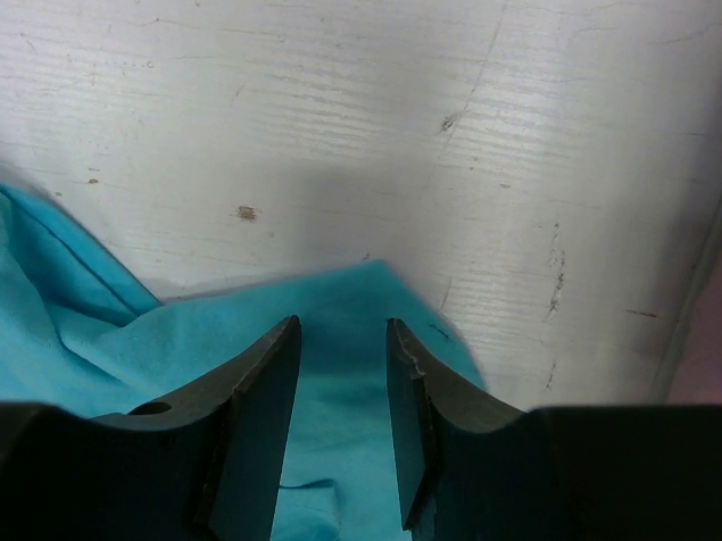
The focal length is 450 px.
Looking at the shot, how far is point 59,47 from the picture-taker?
0.141 m

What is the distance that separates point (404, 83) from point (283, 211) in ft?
0.187

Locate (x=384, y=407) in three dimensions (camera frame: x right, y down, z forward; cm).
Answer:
(0.9, 5.3, 17.1)

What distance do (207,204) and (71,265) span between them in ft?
0.192

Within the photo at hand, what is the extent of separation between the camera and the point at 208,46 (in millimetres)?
137

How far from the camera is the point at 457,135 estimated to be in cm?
14.1

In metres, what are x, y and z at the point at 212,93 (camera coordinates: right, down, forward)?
(-0.048, -0.056, 0.142)

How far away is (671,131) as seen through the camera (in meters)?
0.135

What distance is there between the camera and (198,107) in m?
0.144

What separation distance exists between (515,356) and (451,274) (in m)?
0.041

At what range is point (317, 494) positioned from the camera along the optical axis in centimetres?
18.5

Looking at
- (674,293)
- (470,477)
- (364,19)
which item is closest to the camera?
(470,477)

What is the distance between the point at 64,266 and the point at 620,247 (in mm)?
198

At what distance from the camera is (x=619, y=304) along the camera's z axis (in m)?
0.156

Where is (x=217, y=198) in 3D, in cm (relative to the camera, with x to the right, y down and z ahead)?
(-5.0, -2.5, 15.4)

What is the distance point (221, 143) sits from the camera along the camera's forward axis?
14.7cm

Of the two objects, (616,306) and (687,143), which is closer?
(687,143)

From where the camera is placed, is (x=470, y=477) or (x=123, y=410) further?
(x=123, y=410)

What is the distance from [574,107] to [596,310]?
0.231ft

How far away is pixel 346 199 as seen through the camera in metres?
0.151

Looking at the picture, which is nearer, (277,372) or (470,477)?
(470,477)

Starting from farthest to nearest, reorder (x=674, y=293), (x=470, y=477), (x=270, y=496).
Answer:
(x=674, y=293)
(x=270, y=496)
(x=470, y=477)

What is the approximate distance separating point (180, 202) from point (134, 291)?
4.0 centimetres
